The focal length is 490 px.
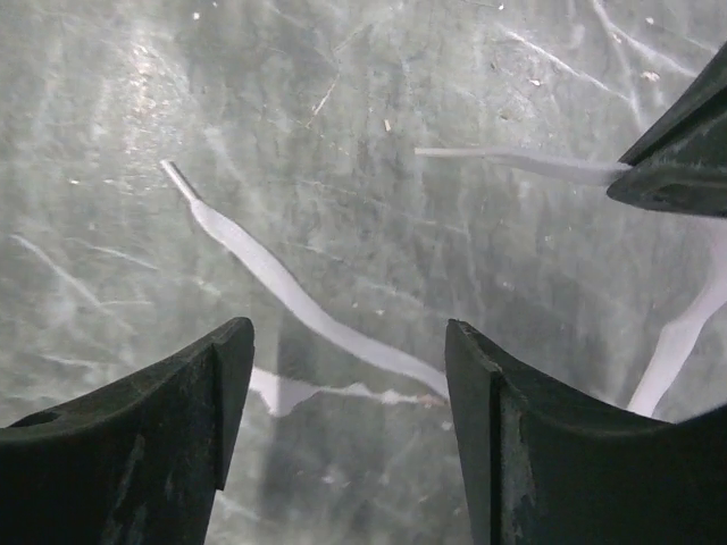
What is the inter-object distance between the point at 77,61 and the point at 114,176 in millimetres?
40

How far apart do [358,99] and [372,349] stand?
91mm

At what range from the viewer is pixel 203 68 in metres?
0.170

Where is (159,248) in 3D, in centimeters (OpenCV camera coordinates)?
(-7.2, -0.9, 17.5)

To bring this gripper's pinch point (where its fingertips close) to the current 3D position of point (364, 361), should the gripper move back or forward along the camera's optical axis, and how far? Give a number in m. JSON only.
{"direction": "forward", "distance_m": 0.036}

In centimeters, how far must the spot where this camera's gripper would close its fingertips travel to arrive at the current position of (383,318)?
3.7

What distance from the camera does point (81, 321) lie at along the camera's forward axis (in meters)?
0.175

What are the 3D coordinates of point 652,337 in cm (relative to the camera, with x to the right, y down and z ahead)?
(11.6, 2.6, 19.5)

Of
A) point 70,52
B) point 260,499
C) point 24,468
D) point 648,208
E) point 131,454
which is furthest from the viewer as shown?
point 260,499

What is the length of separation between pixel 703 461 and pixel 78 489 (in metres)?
0.069

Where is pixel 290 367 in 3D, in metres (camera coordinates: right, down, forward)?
(-0.027, 0.035, 0.183)

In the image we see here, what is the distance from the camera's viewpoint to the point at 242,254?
0.583ft

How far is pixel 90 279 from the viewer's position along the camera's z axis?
17.4cm

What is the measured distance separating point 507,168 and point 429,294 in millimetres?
55

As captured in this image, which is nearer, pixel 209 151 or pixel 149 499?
pixel 149 499

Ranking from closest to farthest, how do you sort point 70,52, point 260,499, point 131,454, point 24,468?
point 24,468 < point 131,454 < point 70,52 < point 260,499

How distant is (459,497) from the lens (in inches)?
7.66

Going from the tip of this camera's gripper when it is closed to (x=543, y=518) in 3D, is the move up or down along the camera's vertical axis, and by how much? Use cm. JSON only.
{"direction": "down", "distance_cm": 1.7}

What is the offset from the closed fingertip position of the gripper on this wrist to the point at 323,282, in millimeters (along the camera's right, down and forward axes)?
(-10, -14, 32)

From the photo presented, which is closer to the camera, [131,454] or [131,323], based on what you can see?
[131,454]

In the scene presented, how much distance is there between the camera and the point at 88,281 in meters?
0.174

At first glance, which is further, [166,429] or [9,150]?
[9,150]

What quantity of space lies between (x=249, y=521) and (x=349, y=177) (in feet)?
0.444

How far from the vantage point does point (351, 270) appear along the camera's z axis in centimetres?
18.2

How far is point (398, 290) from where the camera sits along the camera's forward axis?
18.4 centimetres

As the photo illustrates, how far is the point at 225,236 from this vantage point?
6.95 inches

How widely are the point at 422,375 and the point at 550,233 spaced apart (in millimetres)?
73
